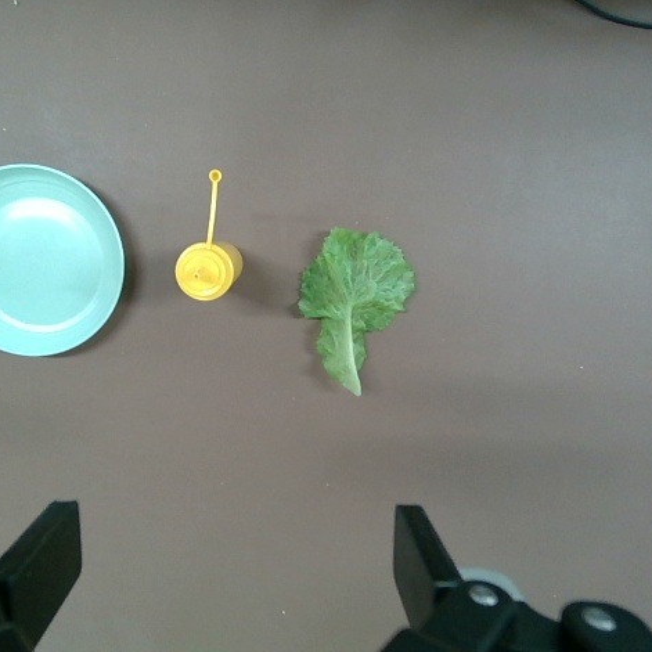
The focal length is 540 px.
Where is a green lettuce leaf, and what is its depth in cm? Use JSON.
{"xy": [359, 284], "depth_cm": 56.4}
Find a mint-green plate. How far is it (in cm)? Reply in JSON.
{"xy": [29, 265], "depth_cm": 57.0}
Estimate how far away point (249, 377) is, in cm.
59.7
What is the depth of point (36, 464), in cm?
60.9
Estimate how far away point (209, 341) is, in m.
0.59
